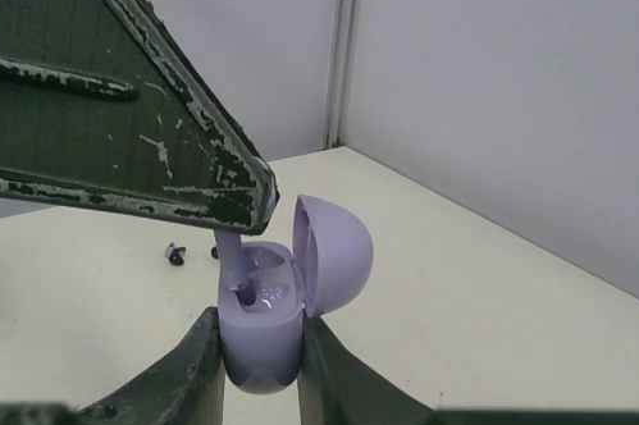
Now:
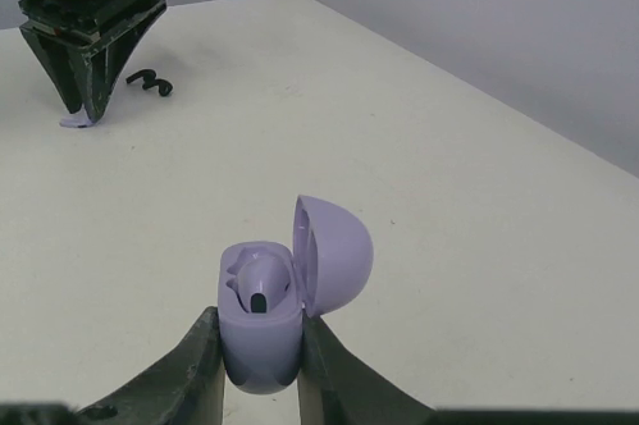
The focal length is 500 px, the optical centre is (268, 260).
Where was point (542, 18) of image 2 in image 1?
[582, 176]
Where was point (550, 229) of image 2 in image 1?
[613, 400]
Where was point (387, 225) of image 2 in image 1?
[435, 398]
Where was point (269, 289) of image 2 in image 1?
moved
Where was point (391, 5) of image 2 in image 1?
[434, 161]
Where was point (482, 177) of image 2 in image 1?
[534, 339]
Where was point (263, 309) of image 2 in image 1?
moved
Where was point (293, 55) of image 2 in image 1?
hidden
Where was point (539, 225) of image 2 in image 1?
[601, 396]
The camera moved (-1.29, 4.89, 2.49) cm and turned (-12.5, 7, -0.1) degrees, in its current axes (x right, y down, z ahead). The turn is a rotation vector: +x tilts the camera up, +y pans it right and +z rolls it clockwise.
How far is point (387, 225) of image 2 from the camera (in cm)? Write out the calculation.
Same point in image 1: (435, 398)
Lens distortion: small
With the camera's turn undone = (435, 398) rotated by (12.5, -7, 0.1) degrees = (365, 283)
Shift in y = 283 − 225 = 58 px
Pixels from centre = 283 − 260 = 23 px
Depth = (focal length × move down − pixels from centre × move ahead) ÷ shift = (500 × 4.89 − 23 × 2.49) ÷ 58 = (2445 − 57.27) ÷ 58 = 2387.73 ÷ 58 = 41.2 cm
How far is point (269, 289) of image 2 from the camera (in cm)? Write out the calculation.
Same point in image 1: it moved, so can't triangulate
Depth by eye ≈ 12.0 cm
